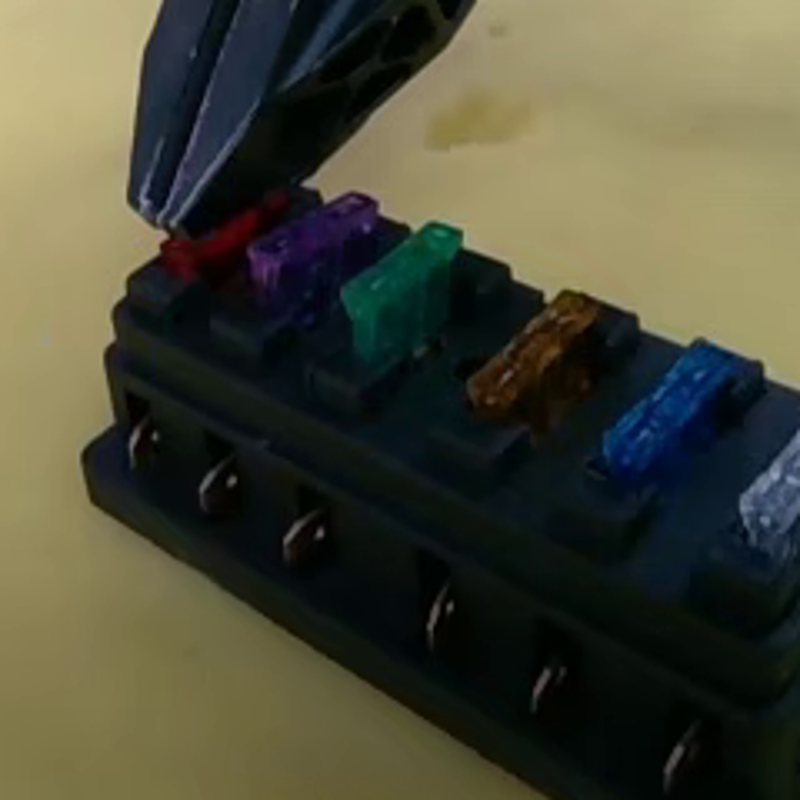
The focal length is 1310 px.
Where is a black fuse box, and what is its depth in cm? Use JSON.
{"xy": [705, 695], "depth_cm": 12.5}
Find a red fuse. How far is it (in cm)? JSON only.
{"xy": [208, 258], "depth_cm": 16.5}
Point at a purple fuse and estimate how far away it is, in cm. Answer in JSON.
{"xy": [325, 245], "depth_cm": 16.1}
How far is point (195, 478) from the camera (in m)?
0.169
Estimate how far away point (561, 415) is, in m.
0.147
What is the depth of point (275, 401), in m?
0.152
